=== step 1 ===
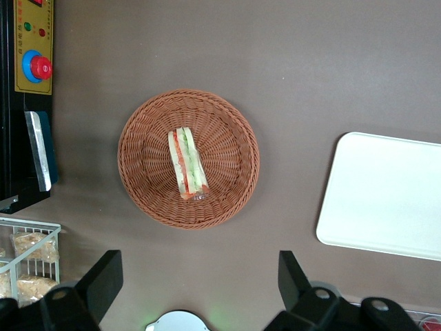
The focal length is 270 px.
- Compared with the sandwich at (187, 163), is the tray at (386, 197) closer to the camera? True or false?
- False
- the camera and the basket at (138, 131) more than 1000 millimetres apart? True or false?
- False
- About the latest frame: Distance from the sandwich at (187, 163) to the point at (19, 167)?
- About 321 millimetres
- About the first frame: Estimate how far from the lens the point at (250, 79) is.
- About 554 millimetres
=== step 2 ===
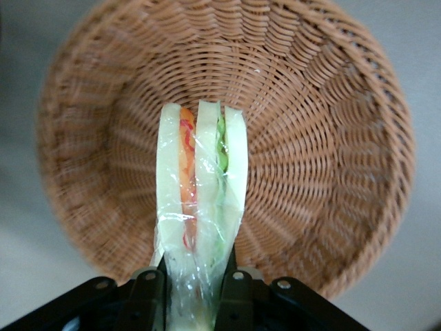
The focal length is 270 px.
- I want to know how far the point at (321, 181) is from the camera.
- About 239 millimetres
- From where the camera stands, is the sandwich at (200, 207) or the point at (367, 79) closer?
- The sandwich at (200, 207)
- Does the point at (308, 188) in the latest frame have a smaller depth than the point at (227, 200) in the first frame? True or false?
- True
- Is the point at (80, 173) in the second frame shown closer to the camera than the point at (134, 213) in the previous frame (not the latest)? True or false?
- True
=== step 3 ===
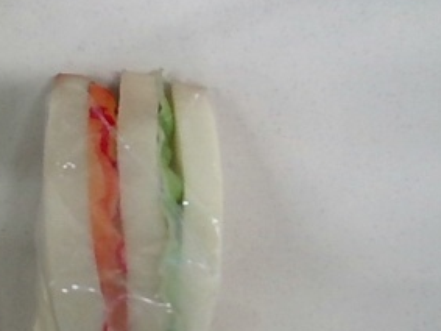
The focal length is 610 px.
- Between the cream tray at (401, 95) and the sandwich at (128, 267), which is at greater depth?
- The cream tray
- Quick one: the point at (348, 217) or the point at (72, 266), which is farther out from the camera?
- The point at (348, 217)
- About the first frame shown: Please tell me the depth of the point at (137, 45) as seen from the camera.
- About 550 millimetres
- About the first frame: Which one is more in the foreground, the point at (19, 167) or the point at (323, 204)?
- The point at (19, 167)
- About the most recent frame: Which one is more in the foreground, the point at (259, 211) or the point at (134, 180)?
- The point at (134, 180)
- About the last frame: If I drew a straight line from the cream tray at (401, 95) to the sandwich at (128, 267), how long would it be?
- About 108 millimetres
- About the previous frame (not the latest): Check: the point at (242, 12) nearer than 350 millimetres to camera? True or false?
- True
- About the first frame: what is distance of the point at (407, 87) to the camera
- About 541 millimetres
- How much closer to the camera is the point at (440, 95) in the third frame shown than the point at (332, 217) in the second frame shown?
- 40 millimetres
